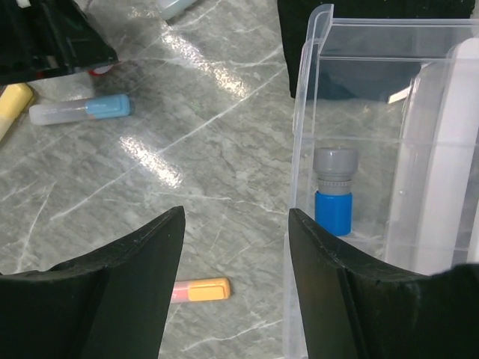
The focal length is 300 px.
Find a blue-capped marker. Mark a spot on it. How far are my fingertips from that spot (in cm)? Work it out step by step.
Where the fingertips would meet: pixel (234, 214), depth ~ 14.9 cm
Blue-capped marker: pixel (107, 106), depth ~ 31.6 cm
Ahead = object depth - fingertip depth = 31.6 - 14.9 = 16.7 cm
Right of the fingertips ~ -14.3 cm
Down from the fingertips ~ -9.6 cm
Straight-line distance = sqrt(ahead**2 + right**2 + down**2) = sqrt(16.7**2 + (-14.3)**2 + (-9.6)**2) = 24.0 cm
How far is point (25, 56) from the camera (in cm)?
21.4
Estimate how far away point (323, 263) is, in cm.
8.1
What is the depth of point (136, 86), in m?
0.327
